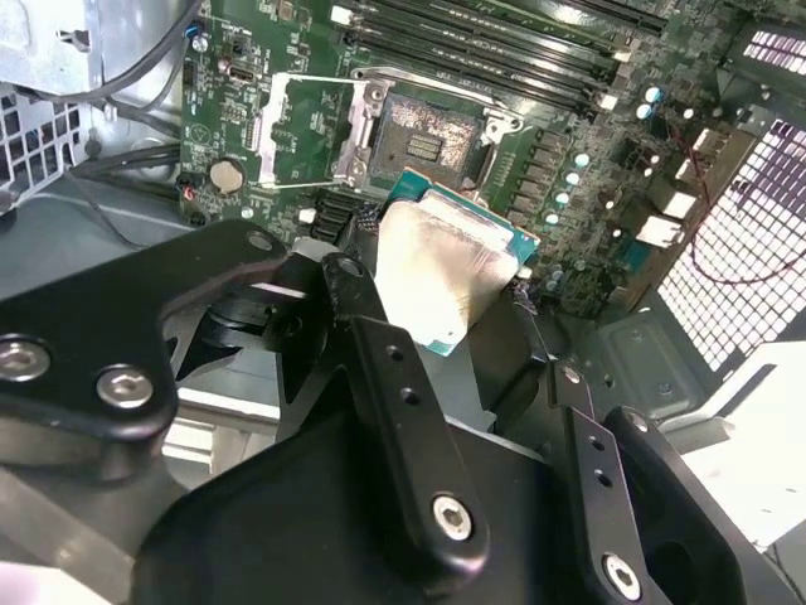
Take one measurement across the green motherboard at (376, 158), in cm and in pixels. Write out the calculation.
Real span ≈ 30.1 cm
Opposite edges: (181, 158), (678, 158)
Span in the image = 678 - 181 = 497 px
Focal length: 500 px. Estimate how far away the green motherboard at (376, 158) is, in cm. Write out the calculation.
Distance = focal length · real span / span in the image = 500 · 30.1 / 497 = 30.3 cm
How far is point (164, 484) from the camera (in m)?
0.062
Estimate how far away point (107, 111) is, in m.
0.303
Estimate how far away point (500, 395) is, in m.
0.125
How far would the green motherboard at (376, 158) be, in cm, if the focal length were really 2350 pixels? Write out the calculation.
Distance = focal length · real span / span in the image = 2350 · 30.1 / 497 = 142.3 cm
